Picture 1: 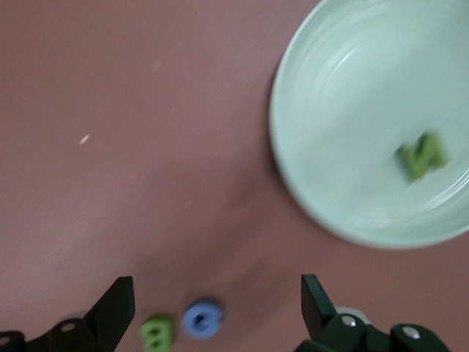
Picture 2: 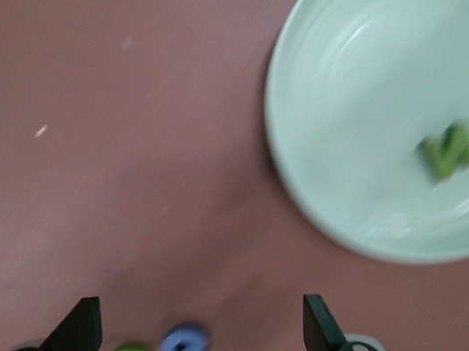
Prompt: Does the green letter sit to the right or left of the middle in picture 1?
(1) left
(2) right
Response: (2) right

